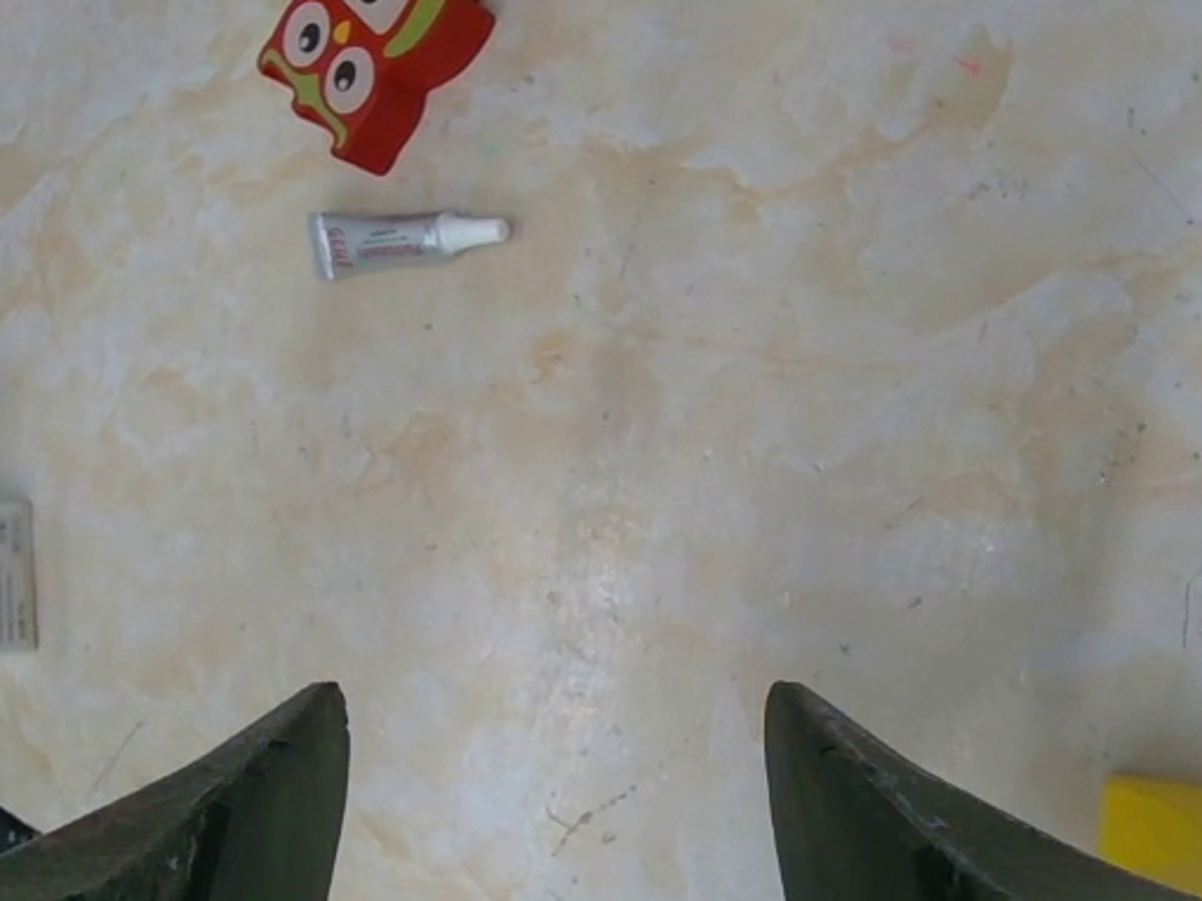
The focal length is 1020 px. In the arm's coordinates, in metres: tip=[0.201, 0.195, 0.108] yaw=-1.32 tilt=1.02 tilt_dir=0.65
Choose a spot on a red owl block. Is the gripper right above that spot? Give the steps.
Red owl block: pixel (372, 45)
Going straight down, the gripper lands at: (787, 665)
Gap right in the picture ≈ -0.105 m
Gap up in the picture ≈ 0.160 m
Picture right, in the arm's axes = (cos(yaw), sin(yaw)) = (cos(-1.32), sin(-1.32)) = (0.248, -0.969)
Picture up, in the arm's axes = (-sin(yaw), cos(yaw)) = (0.969, 0.248)
Move = gap right × picture right + gap up × picture up = -0.105 × (0.248, -0.969) + 0.160 × (0.969, 0.248) = (0.129, 0.141) m
Target = tip + move = (0.201, 0.195) + (0.129, 0.141) = (0.330, 0.336) m
Length of the move = √(0.129² + 0.141²) = 0.191 m
Lined up (within 0.02 m)? 0.191 ≥ 0.02, so no
